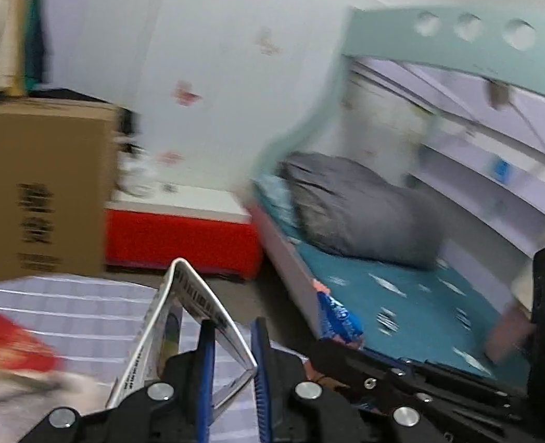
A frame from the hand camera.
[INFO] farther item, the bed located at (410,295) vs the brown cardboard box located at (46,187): the bed
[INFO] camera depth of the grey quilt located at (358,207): 1.42 m
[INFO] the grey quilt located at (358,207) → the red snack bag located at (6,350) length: 1.39 m
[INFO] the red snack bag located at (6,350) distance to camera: 0.18 m
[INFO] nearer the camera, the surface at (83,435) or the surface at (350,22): the surface at (83,435)
